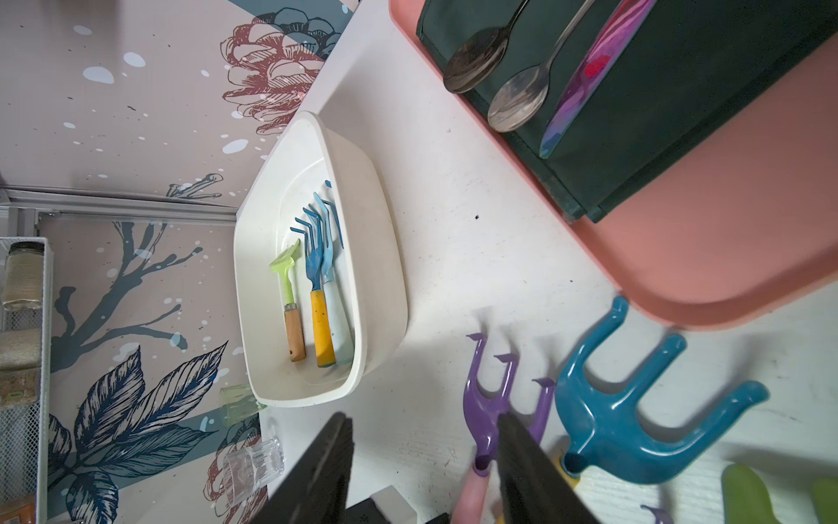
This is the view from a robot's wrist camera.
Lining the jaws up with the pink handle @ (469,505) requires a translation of thirty-nine millimetres to the right and one hundred eighty-three millimetres down.
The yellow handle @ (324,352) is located three hundred forty-five millimetres from the end effector's fingertips.
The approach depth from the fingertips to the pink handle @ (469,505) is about sixty-seven millimetres.
